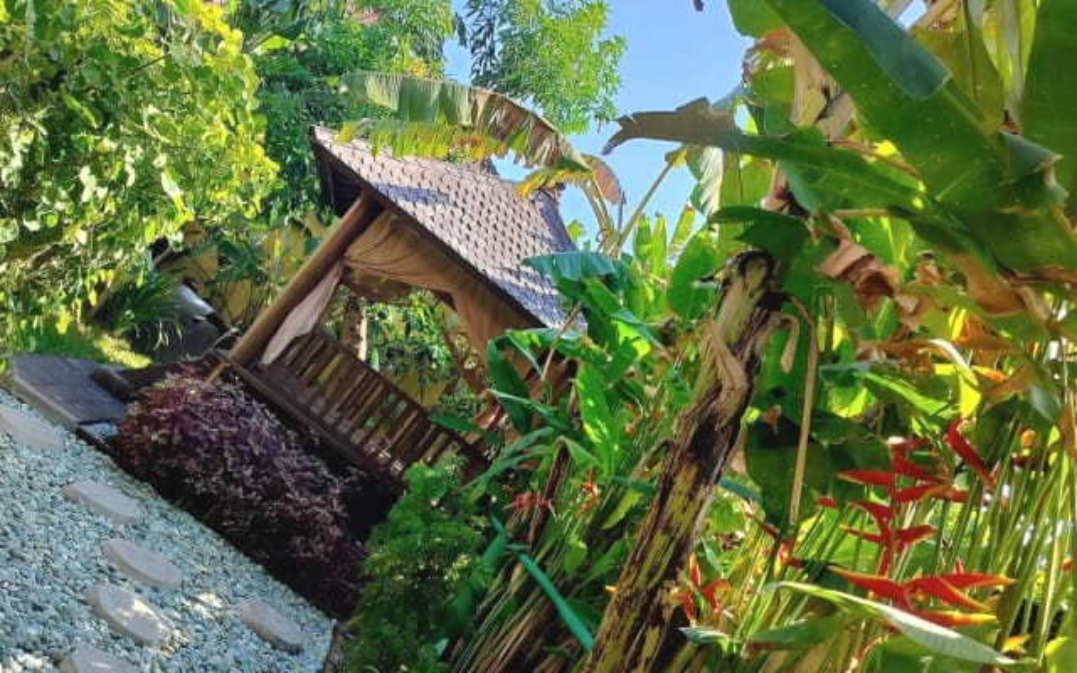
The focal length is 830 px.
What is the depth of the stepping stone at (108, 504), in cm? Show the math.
Edges: (65, 486), (142, 516)
Real size ≈ 38.9 cm
Size in pixels = √((142 − 65)² + (516 − 486)²) = 83 px
Distance from the camera = focal length × real size / size in pixels = 830 × 38.9 / 83 = 389.0 cm
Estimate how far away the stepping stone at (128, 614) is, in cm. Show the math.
Edges: (92, 586), (164, 643)
Real size ≈ 32.2 cm
Size in pixels = √((164 − 92)² + (643 − 586)²) = 92 px
Distance from the camera = focal length × real size / size in pixels = 830 × 32.2 / 92 = 290.5 cm
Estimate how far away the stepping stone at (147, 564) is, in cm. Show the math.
Edges: (101, 545), (182, 583)
Real size ≈ 36.9 cm
Size in pixels = √((182 − 101)² + (583 − 545)²) = 89 px
Distance from the camera = focal length × real size / size in pixels = 830 × 36.9 / 89 = 344.1 cm
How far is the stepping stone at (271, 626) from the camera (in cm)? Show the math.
Edges: (238, 603), (303, 647)
Real size ≈ 33.7 cm
Size in pixels = √((303 − 238)² + (647 − 603)²) = 78 px
Distance from the camera = focal length × real size / size in pixels = 830 × 33.7 / 78 = 358.6 cm
